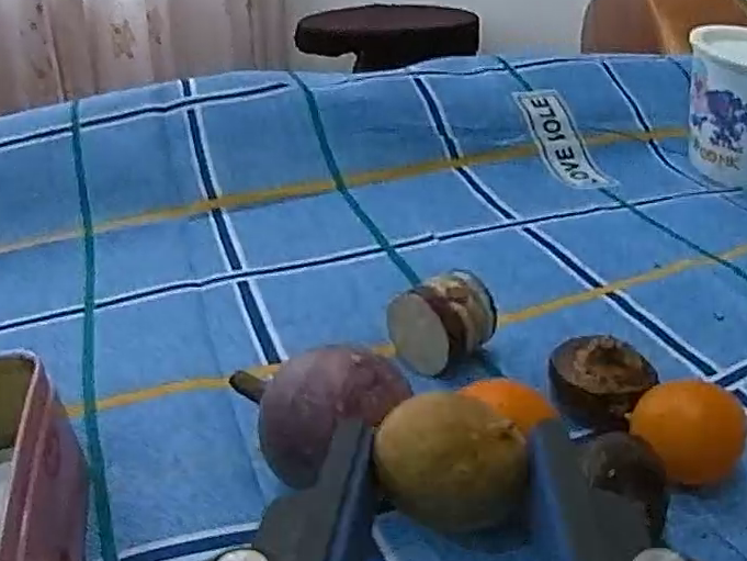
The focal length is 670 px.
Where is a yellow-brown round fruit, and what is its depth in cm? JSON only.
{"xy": [448, 472], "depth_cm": 10.6}
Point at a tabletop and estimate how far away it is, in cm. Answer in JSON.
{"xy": [690, 224], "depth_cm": 38.2}
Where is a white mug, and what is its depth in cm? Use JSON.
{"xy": [745, 114], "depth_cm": 40.8}
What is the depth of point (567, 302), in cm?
30.6
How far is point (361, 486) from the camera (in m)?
0.101
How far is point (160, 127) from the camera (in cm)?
38.9
